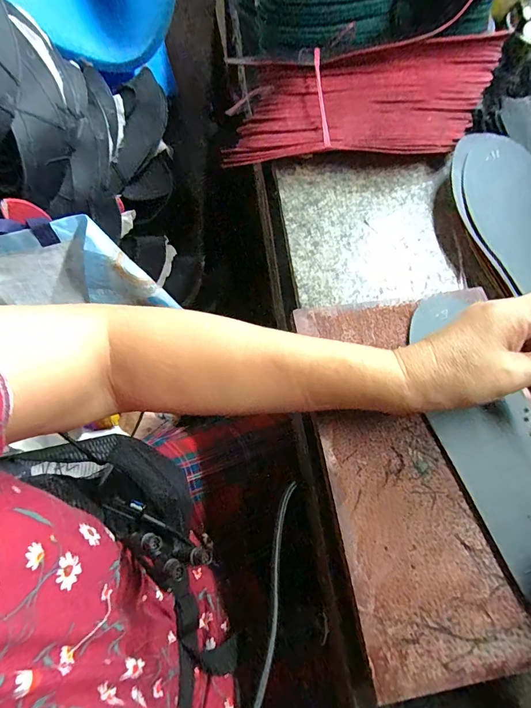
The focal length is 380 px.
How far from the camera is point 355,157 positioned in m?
0.436

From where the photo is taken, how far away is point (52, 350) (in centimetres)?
22.5

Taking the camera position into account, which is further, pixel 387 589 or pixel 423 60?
pixel 423 60

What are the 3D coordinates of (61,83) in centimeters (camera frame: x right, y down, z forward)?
(-30.7, -40.8, 56.8)

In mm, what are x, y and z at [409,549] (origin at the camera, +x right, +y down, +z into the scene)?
(102, 138, 266)

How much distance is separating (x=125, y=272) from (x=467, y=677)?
51.3 cm

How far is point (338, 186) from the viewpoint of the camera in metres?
0.422

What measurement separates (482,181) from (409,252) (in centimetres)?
11.0

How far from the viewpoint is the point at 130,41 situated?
4.405 ft

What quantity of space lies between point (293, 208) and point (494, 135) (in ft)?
0.747

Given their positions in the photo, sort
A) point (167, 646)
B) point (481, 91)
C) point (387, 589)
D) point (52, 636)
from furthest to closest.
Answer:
1. point (481, 91)
2. point (167, 646)
3. point (387, 589)
4. point (52, 636)

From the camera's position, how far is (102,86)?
0.638 meters

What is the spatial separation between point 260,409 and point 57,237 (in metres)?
0.403

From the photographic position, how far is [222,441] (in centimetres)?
51.7

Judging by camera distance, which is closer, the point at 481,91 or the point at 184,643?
the point at 184,643

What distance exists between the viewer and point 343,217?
0.408m

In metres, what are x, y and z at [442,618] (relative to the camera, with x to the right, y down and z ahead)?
(0.118, 0.177, 0.251)

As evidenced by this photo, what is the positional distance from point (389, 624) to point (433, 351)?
183 mm

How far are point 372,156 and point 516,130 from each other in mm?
180

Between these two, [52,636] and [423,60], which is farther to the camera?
[423,60]

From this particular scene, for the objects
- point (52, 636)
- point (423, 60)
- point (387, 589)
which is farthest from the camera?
point (423, 60)

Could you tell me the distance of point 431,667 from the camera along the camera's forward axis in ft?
0.790

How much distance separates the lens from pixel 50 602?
0.206m
